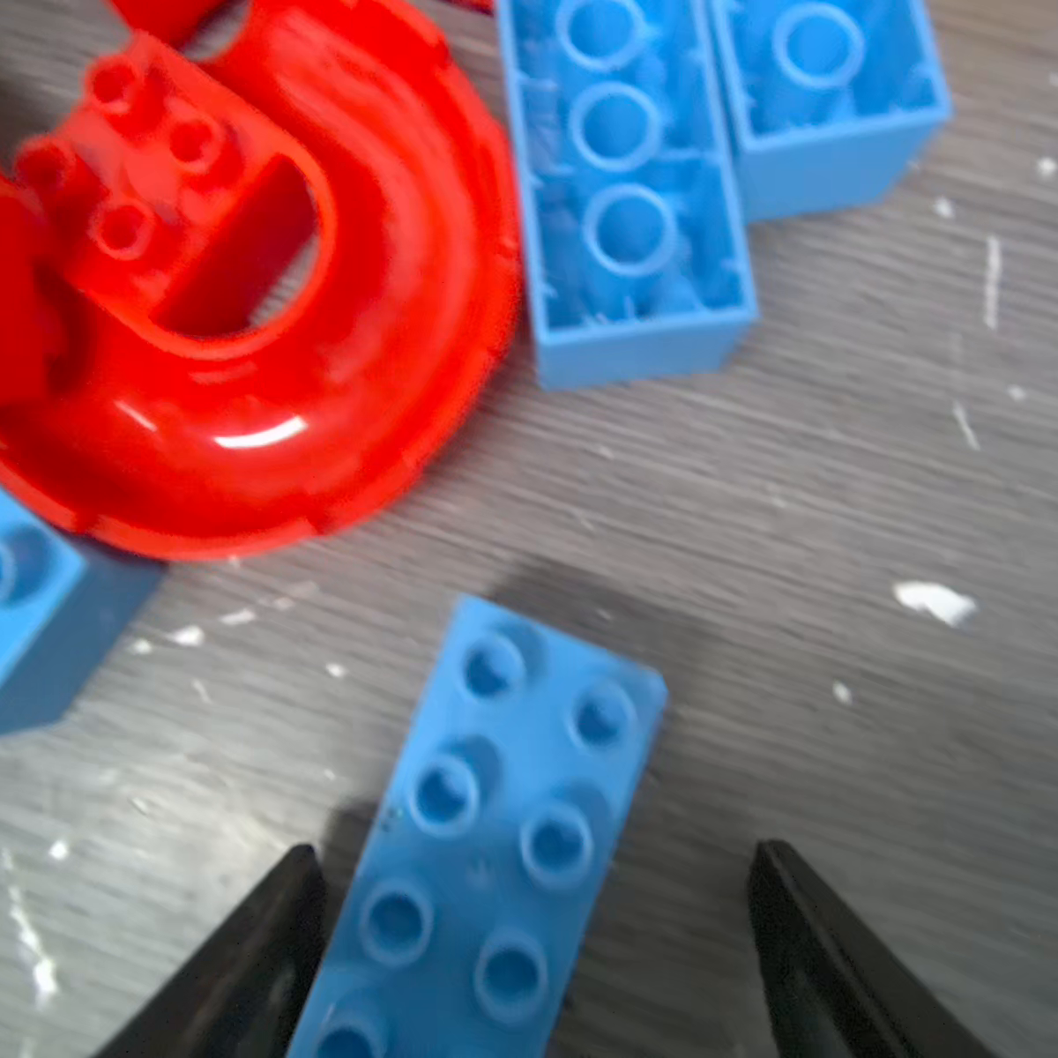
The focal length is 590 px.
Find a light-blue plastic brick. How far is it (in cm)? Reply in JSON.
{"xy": [446, 972], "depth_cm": 7.5}
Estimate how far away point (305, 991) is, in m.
0.069
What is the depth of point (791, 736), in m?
0.100
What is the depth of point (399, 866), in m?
0.076
